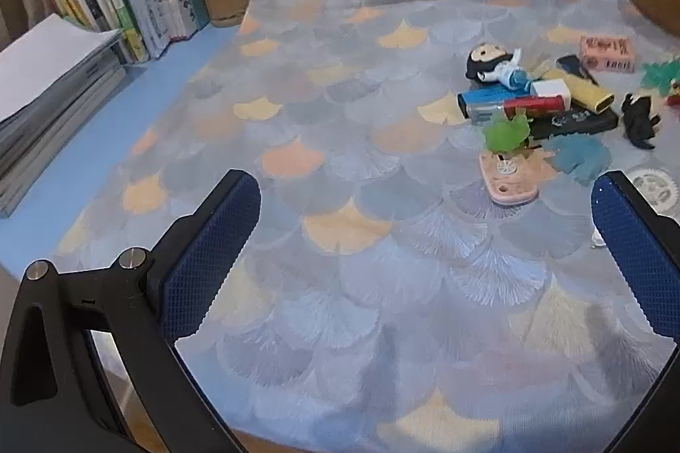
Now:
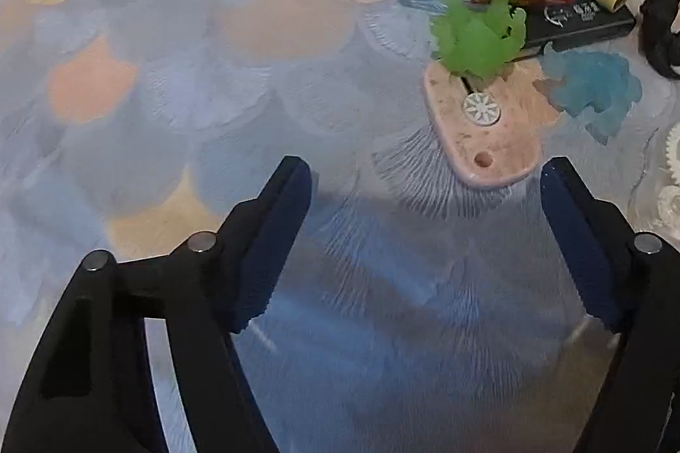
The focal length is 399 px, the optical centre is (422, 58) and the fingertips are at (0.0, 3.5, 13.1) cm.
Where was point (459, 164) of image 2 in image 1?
[491, 192]
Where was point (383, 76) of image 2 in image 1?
[458, 158]
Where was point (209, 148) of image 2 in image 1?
[366, 188]
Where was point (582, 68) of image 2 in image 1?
[569, 144]
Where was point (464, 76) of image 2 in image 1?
[499, 154]
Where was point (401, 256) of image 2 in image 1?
[458, 232]
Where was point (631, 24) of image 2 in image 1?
[614, 119]
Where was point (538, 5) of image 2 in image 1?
[546, 116]
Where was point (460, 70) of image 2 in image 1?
[497, 151]
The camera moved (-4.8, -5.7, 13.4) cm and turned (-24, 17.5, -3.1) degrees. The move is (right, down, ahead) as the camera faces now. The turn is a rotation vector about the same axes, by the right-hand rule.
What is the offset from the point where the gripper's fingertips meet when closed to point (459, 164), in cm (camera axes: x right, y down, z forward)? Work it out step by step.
Match in image 1: (491, 192)
Lens distortion: too large to triangulate
Depth ~ 12.9 cm
Right of the camera ~ 1.2 cm
Down from the camera ~ 3.6 cm
Offset = (right, down, depth) - fingertips = (1.2, 3.6, 12.9) - (0.0, 3.5, 13.1) = (1.2, 0.1, -0.2) cm
Between the fingers? yes
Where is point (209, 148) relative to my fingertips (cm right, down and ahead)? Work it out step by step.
Match in image 1: (366, 188)
Lens distortion: significant, but it mostly cancels in the depth
With the camera's turn undone = (366, 188) rotated by (24, -17.5, 3.1) degrees = (233, 12)
Parallax in y = 12 - 148 = -136 px
Pixels from centre = 12 - 58 = -46 px
Depth = (focal length * move down - pixels from centre * move ahead) / parallax = (399 * (-5.7) - (-46) * 13.4) / (-136) = (-2274.3 - (-616.4)) / (-136) = -1657.9 / (-136) = 12.2 cm
Right of the camera ~ -7.4 cm
Down from the camera ~ 3.1 cm
Offset = (right, down, depth) - fingertips = (-7.4, 3.1, 12.2) - (0.0, 3.5, 13.1) = (-7.4, -0.4, -0.9) cm
Between the fingers? no
